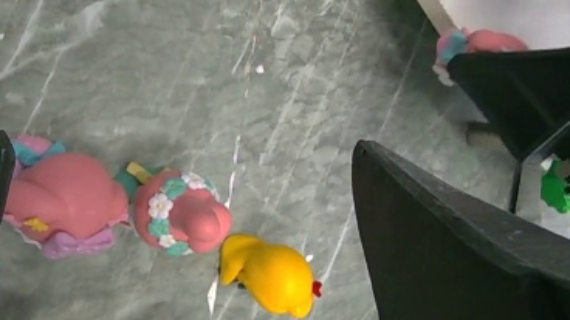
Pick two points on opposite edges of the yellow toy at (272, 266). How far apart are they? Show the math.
Real size ≈ 3.4 cm
Endpoints: (254, 298), (285, 246)
Size in pixels = √((285 - 254)² + (298 - 246)²) = 61 px
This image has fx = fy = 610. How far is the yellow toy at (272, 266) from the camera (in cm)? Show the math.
Distance from the camera = focal length · real size / size in pixels = 610 · 3.4 / 61 = 34.0 cm
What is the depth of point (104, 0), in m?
0.307
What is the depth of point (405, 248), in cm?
10.8
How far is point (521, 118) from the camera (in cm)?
31.6
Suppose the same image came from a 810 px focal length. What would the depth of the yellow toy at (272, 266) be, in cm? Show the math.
Distance from the camera = focal length · real size / size in pixels = 810 · 3.4 / 61 = 45.1 cm
